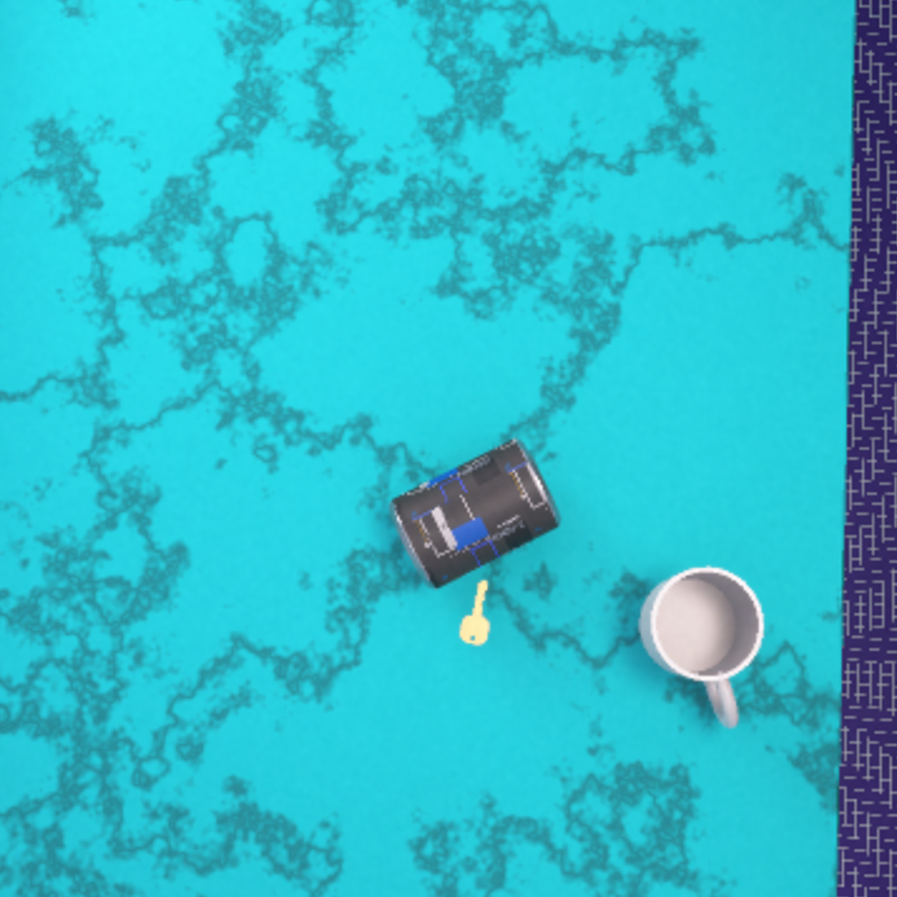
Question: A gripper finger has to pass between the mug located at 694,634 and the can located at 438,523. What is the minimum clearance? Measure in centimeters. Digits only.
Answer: 8

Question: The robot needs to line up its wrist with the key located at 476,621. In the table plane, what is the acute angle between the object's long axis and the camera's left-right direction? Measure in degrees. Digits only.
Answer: 78

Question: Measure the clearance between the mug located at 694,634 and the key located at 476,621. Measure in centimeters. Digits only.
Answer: 11

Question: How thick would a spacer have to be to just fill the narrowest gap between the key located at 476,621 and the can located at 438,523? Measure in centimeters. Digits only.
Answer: 2

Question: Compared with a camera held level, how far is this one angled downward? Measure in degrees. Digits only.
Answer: 81

